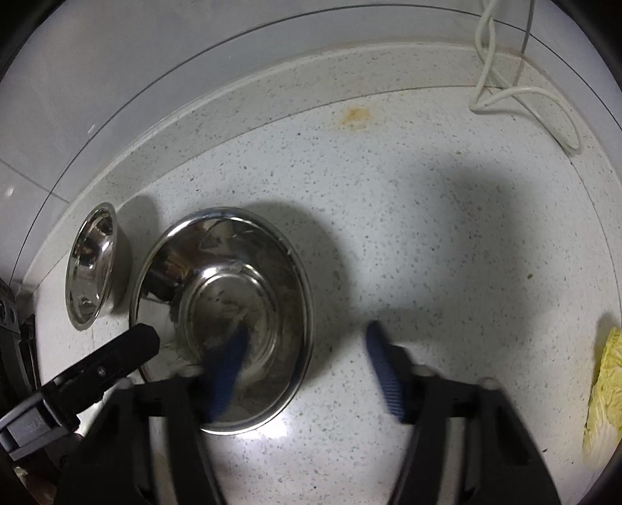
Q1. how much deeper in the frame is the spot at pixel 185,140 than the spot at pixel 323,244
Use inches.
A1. 1.2 in

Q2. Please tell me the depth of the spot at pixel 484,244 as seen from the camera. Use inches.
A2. 4.2 in

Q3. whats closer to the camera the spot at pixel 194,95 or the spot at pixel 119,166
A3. The spot at pixel 194,95

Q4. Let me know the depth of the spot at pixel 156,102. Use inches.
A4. 4.5 in

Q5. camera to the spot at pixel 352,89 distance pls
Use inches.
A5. 6.0 in

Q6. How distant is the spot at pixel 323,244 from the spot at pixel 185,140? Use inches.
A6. 5.7 in

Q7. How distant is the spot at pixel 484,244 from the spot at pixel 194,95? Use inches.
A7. 8.2 in

